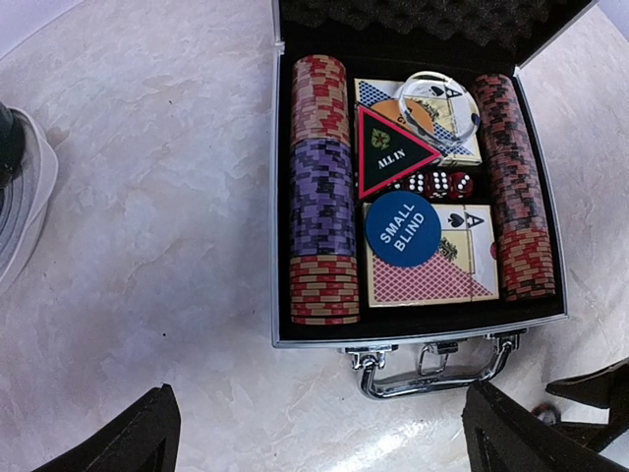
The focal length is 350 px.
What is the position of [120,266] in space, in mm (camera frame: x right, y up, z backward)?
(-139, -22, -221)

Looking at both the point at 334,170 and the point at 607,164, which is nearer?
the point at 334,170

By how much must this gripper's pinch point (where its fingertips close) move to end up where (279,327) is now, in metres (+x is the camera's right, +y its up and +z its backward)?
(-0.021, 0.000, -0.093)

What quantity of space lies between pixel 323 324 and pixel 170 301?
109 mm

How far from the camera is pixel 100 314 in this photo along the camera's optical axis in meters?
0.212

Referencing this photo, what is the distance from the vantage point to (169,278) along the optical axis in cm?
22.1

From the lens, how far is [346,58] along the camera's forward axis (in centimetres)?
22.9

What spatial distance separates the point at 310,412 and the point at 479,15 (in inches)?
11.71

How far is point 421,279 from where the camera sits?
0.204m

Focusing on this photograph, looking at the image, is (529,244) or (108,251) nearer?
(529,244)

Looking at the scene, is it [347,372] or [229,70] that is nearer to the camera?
[347,372]

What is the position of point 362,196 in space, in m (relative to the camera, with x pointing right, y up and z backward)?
(0.028, 0.024, -0.208)

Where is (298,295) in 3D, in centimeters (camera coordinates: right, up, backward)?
(-0.9, -3.2, -18.6)

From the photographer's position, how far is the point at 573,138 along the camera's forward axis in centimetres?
27.0

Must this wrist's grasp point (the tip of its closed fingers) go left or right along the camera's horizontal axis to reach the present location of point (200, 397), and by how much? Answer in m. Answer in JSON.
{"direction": "left", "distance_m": 0.078}

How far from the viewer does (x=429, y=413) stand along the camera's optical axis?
0.209 m

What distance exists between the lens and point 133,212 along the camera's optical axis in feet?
0.753

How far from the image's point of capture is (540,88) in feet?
0.922

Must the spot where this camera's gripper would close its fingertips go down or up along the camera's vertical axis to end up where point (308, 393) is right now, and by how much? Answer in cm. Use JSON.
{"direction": "down", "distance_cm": 5.1}

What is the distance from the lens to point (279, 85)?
222 millimetres

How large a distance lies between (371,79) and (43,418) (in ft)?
1.211

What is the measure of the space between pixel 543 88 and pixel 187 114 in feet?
1.117

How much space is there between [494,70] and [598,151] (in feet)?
0.524

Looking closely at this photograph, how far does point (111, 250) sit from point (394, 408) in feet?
0.746

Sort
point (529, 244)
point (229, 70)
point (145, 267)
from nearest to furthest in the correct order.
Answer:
1. point (529, 244)
2. point (145, 267)
3. point (229, 70)

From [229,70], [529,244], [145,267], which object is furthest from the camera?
[229,70]

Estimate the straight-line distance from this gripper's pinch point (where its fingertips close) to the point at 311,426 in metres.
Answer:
0.132
